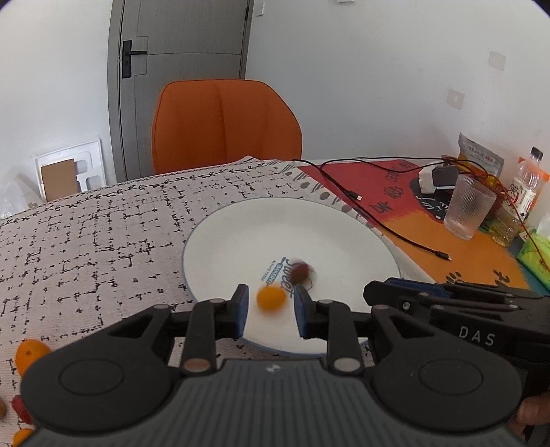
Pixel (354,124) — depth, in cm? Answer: about 90.2 centimeters
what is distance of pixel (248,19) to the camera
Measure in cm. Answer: about 122.0 centimeters
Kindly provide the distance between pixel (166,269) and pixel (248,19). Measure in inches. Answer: about 66.9 inches
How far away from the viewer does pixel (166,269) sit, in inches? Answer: about 9.4 inches
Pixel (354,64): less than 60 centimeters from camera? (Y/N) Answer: N
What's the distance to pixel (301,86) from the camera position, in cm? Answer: about 108.4 centimeters
